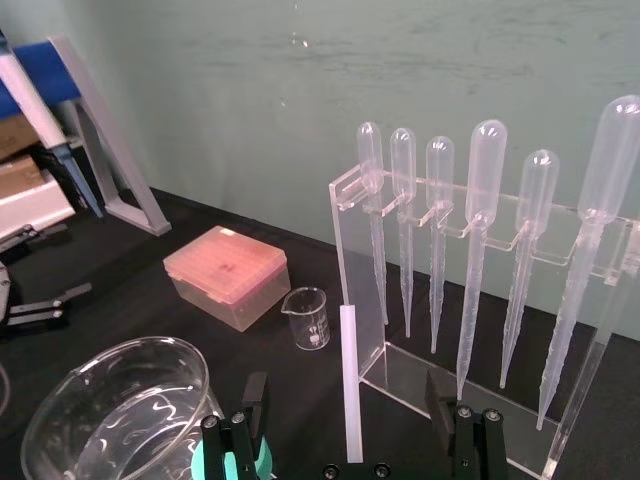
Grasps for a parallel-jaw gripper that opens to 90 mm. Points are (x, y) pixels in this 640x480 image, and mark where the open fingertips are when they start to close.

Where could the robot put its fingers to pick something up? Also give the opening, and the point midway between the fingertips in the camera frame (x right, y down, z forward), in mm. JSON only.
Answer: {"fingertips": [[296, 353], [328, 298]], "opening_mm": 73, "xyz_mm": [-10, 74, 377]}

